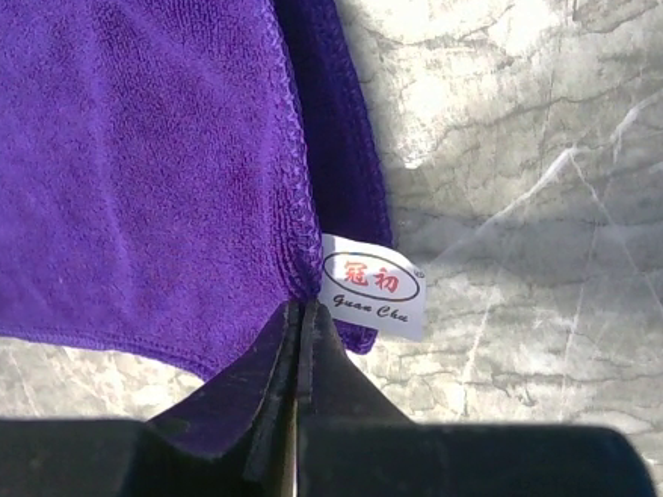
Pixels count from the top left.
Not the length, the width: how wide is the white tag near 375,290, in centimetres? roughly 2.6 centimetres
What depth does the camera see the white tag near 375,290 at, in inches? roughly 5.8 inches
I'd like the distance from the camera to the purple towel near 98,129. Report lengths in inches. roughly 7.4 inches
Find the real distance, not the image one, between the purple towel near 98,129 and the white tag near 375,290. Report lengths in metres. roughly 0.105 metres
